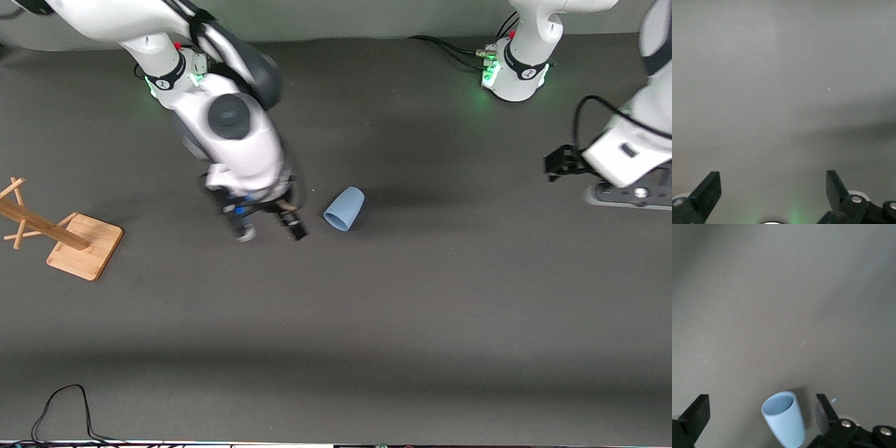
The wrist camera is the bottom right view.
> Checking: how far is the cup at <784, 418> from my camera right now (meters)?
It's about 0.359 m away.
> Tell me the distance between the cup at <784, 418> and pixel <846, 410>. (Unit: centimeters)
My estimate is 16.9 cm.
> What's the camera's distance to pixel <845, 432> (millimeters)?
It's about 99 mm away.
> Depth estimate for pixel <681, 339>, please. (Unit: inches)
Roughly 16.0 in.
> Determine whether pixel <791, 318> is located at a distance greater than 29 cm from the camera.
yep
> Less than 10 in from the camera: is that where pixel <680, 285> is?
nope
